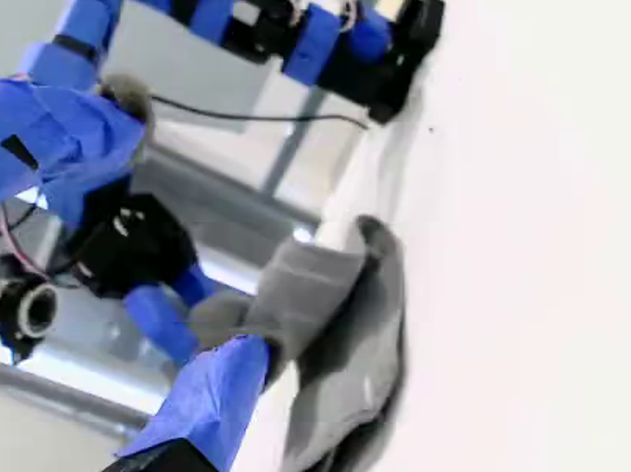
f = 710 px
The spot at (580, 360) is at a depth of 239 mm.
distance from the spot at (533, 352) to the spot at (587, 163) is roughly 89 mm
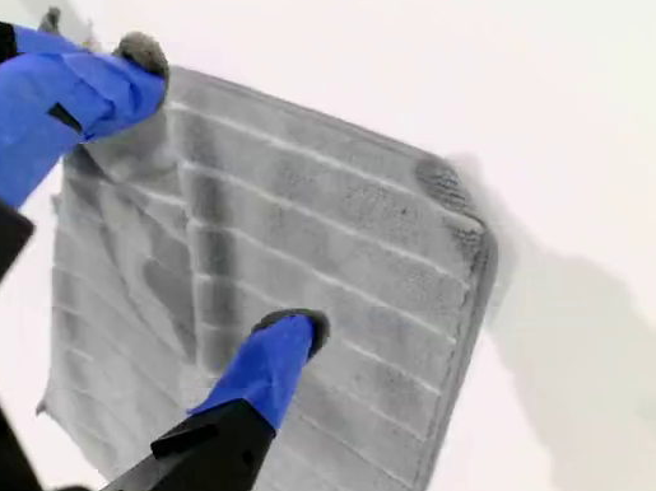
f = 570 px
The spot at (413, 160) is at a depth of 203 mm.
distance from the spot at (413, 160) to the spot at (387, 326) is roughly 66 mm
